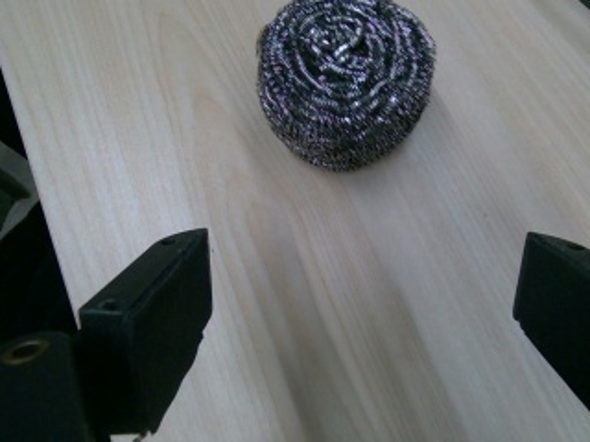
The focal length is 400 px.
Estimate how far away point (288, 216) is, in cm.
15.1
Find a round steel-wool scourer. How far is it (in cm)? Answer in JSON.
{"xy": [345, 50], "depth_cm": 12.5}
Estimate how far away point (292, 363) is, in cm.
13.8
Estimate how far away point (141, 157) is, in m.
0.155
